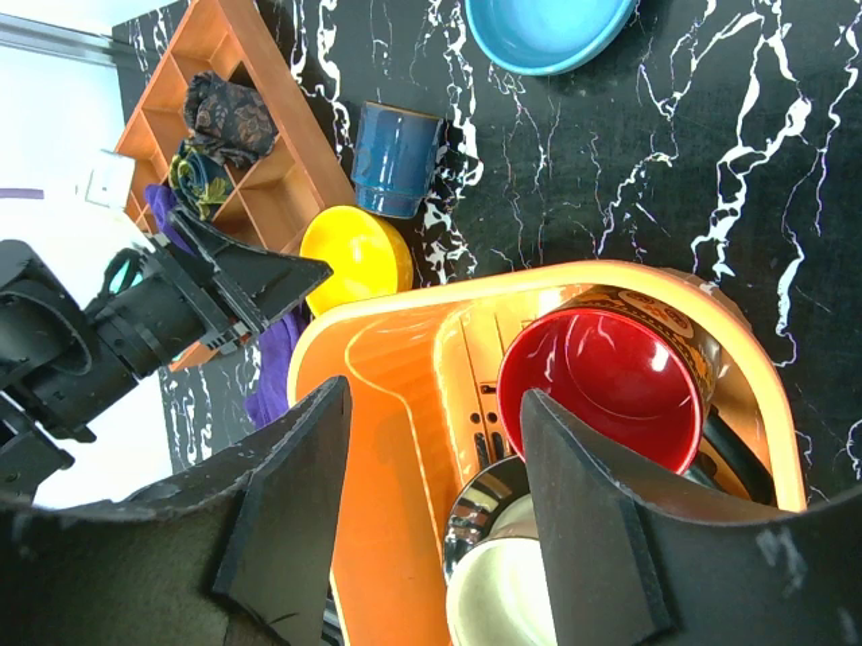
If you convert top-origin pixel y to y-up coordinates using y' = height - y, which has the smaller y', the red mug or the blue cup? The red mug
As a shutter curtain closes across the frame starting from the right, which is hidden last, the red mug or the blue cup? The blue cup
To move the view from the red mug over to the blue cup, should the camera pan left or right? Left
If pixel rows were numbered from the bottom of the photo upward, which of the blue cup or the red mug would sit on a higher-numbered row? The blue cup
